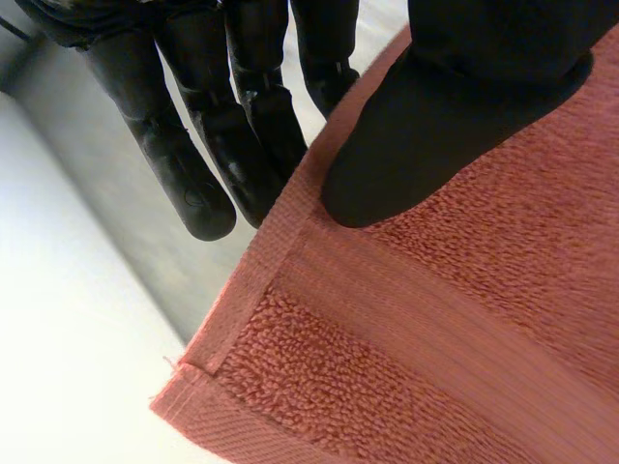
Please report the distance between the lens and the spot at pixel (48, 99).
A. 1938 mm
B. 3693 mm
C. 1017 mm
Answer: C
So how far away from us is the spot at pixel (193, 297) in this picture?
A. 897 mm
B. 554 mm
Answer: A
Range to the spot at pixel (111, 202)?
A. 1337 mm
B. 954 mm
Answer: B
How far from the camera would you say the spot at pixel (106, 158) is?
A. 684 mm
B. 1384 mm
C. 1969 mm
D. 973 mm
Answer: D
